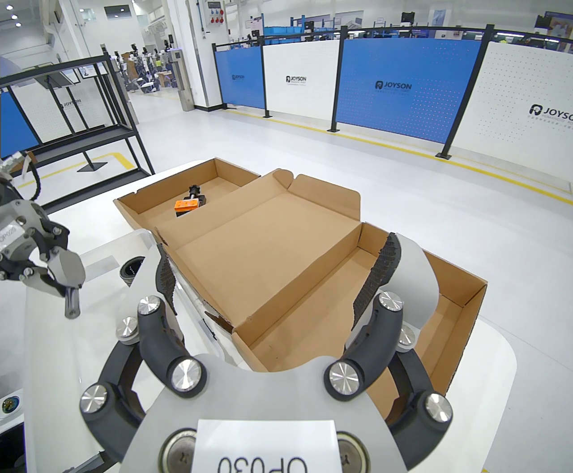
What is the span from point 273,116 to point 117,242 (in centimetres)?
407.7

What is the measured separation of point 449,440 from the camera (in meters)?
0.23

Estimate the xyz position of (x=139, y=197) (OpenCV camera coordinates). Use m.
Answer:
(-0.356, -0.098, 0.588)

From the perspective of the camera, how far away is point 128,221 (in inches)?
19.56

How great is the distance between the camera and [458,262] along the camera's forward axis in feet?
4.14

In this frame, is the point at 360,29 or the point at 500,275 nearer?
the point at 500,275

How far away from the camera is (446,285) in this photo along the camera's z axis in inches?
13.86

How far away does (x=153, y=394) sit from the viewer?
0.946 ft

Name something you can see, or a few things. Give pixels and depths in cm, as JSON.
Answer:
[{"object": "cardboard box", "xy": [286, 251], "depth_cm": 38.2}, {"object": "black rack", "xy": [85, 134], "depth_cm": 154.1}]

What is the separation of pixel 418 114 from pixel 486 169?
0.95 meters

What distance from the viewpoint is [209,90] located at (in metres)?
4.49

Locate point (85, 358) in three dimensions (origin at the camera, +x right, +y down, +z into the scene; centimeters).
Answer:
(-28.5, 19.1, 32.8)

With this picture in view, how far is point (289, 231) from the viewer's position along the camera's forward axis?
1.392ft

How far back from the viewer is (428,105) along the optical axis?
2.26 metres

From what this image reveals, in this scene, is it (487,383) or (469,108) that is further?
(469,108)

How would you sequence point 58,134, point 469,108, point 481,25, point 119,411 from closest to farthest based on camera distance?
point 119,411
point 469,108
point 481,25
point 58,134

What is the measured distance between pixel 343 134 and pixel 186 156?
216.2 centimetres

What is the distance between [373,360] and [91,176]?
11.225 ft
